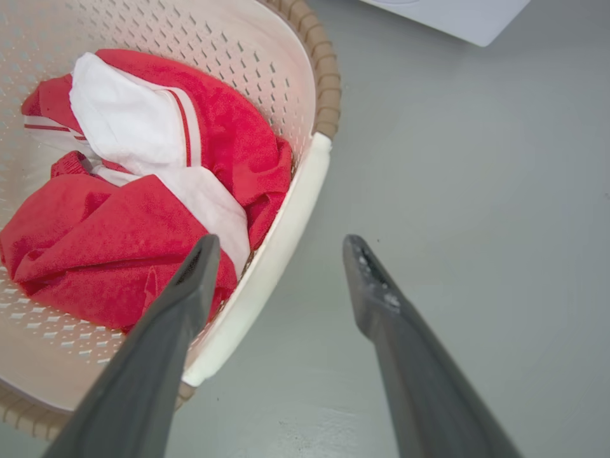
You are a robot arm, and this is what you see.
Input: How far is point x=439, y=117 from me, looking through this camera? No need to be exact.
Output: Around 33 cm.
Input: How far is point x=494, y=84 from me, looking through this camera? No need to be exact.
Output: Around 34 cm.
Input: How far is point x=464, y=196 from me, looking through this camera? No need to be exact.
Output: Around 33 cm.
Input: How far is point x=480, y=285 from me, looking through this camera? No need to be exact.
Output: Around 32 cm.
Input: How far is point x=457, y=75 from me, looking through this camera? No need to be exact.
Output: Around 34 cm.
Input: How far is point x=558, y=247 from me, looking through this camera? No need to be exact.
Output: Around 33 cm.
